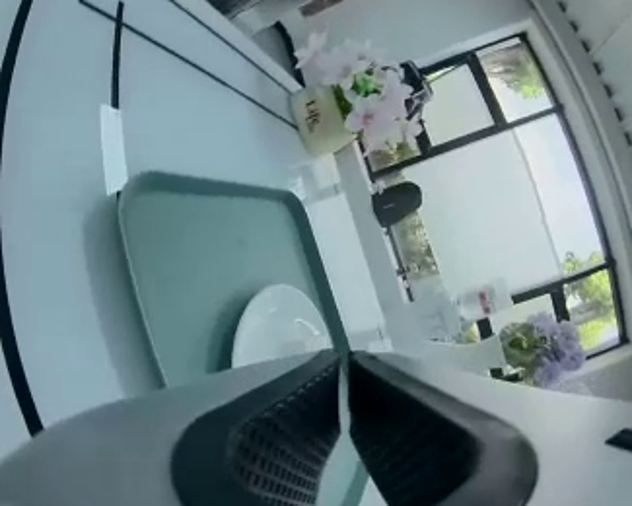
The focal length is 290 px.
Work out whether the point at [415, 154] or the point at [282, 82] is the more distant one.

point at [415, 154]

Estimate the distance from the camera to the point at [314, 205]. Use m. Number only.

0.44

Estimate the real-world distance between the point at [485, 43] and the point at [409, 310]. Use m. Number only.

2.86

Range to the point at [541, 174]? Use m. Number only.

2.36

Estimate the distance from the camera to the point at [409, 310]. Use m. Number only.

2.51

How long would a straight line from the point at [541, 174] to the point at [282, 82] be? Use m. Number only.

3.02

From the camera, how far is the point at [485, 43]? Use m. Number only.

2.30

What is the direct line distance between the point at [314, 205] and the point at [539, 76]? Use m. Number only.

3.40

